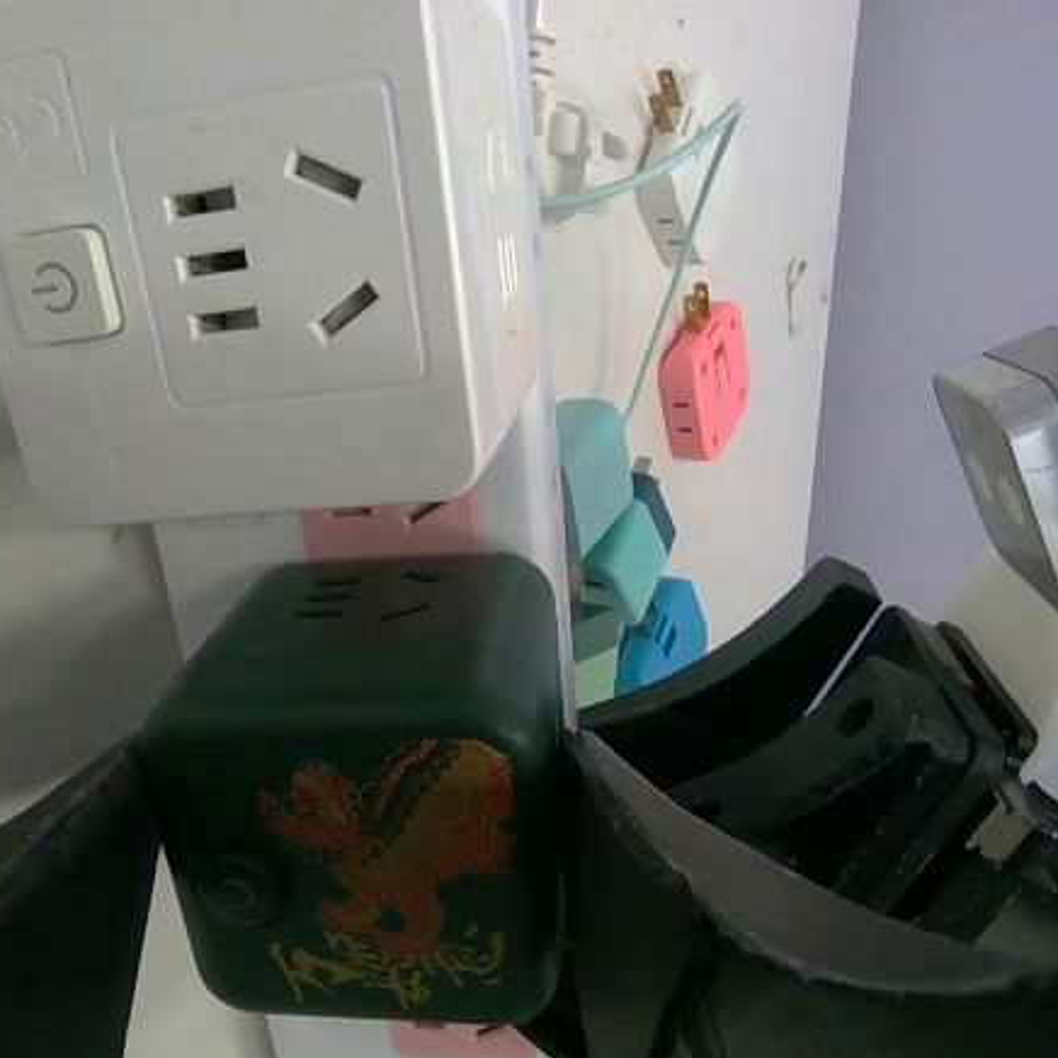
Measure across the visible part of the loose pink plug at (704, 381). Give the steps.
Actual size ≈ 7.5 cm
Edge pixels: (704, 285), (704, 459)
Apparent size = 459 − 285 = 174 px
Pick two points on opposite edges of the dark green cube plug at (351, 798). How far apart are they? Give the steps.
Actual size ≈ 6.9 cm
Edge pixels: (351, 561), (351, 1015)
Apparent size = 1015 − 561 = 454 px
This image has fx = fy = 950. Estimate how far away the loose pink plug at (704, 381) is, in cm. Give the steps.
Depth = focal length × actual size ÷ apparent size = 950 × 7.5 ÷ 174 = 40.9 cm
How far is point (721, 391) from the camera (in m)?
0.423
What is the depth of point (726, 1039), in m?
0.073
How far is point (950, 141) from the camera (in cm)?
62.3
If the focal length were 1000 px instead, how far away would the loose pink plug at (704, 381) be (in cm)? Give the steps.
Depth = focal length × actual size ÷ apparent size = 1000 × 7.5 ÷ 174 = 43.1 cm
